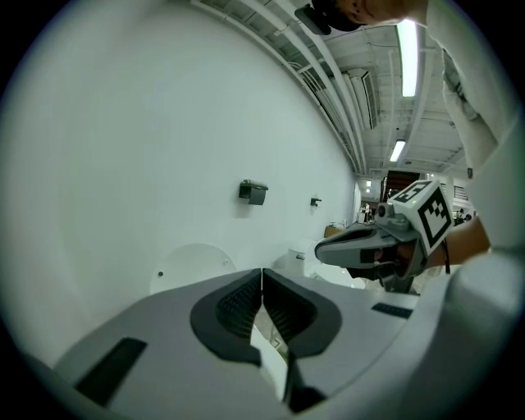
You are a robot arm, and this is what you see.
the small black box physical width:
183 millimeters
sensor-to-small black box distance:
764 millimeters
